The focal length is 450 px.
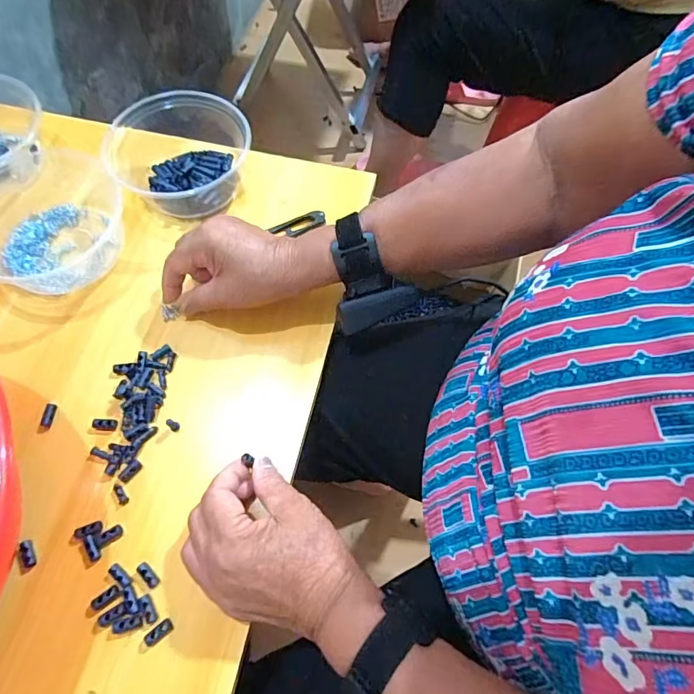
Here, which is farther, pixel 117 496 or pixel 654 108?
pixel 117 496

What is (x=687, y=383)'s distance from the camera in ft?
0.55

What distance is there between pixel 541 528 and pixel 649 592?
0.160 feet

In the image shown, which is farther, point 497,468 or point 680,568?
point 497,468

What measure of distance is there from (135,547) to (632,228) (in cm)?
37.5

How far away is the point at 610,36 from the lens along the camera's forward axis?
730 millimetres

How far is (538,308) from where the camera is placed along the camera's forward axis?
22.7 centimetres

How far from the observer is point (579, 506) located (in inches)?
7.50

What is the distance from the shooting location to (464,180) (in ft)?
1.07

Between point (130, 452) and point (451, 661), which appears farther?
point (130, 452)

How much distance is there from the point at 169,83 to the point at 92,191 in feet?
2.42

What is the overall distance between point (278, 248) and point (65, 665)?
334 mm

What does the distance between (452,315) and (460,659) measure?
280 millimetres

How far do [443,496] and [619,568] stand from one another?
0.14m

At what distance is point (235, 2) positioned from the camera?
4.017 feet

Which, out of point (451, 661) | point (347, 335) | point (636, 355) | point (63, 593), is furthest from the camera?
point (347, 335)

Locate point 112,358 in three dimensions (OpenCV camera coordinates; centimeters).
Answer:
(-20.8, 1.0, 40.3)

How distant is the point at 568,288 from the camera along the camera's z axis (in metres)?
0.22

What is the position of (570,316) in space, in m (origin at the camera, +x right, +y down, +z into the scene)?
(0.103, -0.014, 0.210)

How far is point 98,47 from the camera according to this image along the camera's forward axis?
0.83 m

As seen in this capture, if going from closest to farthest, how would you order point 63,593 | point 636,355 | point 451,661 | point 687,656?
point 687,656 → point 636,355 → point 451,661 → point 63,593

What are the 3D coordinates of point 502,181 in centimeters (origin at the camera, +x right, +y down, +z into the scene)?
(10.9, -11.6, 31.9)

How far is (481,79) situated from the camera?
0.81m
